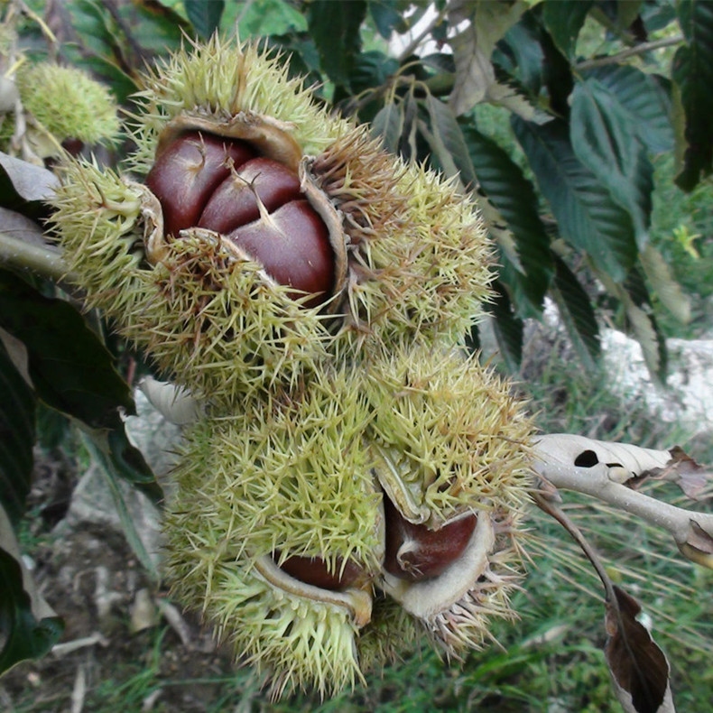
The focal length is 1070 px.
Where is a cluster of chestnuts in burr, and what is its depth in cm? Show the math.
Pixel: (306, 372)
Edge pixels: (193, 47), (405, 647)
Size in pixels = √((405 - 193)² + (647 - 47)²) = 636 px
True size ≈ 15.4 cm
Distance from the camera = focal length × true size / size in pixels = 1070 × 15.4 / 636 = 25.9 cm
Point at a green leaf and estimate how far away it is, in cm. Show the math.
Pixel: (514, 210)
Edge pixels: (471, 127), (541, 302)
Size in pixels = √((541 - 471)² + (302 - 127)²) = 188 px
True size ≈ 7.8 cm
Distance from the camera = focal length × true size / size in pixels = 1070 × 7.8 / 188 = 44.4 cm
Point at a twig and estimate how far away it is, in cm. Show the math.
Pixel: (628, 52)
Edge pixels: (575, 69), (682, 37)
Size in pixels = √((682 - 575)² + (69 - 37)²) = 112 px
True size ≈ 5.0 cm
Distance from the camera = focal length × true size / size in pixels = 1070 × 5.0 / 112 = 47.8 cm
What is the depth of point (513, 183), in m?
0.445
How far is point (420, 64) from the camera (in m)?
0.510
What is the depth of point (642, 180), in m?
0.438
